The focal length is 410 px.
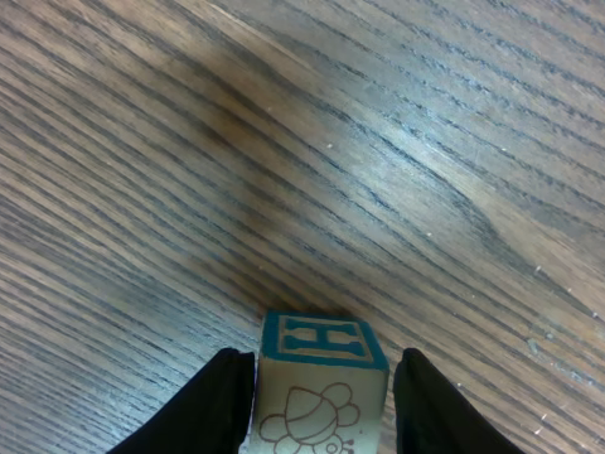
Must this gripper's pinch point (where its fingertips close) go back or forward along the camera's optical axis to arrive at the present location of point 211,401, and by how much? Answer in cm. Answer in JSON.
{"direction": "back", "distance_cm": 2.5}

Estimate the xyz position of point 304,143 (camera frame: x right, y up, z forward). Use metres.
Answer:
(0.001, 0.023, 0.112)

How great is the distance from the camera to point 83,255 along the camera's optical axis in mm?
115

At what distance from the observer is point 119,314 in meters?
0.118

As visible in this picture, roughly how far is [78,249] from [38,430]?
0.190ft

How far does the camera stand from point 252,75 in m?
0.109

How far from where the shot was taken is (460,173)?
0.114 meters

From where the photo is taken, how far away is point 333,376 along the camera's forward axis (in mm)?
87

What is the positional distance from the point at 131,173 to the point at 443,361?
0.346 ft

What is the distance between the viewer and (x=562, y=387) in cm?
12.6

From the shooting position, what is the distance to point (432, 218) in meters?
0.116

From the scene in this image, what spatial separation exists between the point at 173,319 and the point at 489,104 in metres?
0.108

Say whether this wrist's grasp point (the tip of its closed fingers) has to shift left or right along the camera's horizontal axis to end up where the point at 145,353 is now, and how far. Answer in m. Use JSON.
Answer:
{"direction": "left", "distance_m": 0.047}

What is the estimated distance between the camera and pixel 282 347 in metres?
0.094

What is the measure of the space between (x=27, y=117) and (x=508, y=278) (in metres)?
0.141

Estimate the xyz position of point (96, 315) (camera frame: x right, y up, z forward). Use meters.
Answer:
(-0.059, -0.025, 0.118)

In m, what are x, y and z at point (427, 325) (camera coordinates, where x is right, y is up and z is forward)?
(0.037, -0.030, 0.121)

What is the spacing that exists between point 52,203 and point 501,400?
0.144m

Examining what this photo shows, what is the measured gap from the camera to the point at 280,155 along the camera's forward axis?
112 millimetres

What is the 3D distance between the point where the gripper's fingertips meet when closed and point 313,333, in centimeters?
1.1

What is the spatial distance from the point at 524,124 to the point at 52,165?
13.0 centimetres

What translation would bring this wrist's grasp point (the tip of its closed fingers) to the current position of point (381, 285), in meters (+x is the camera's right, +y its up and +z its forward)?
(0.022, 0.017, 0.024)
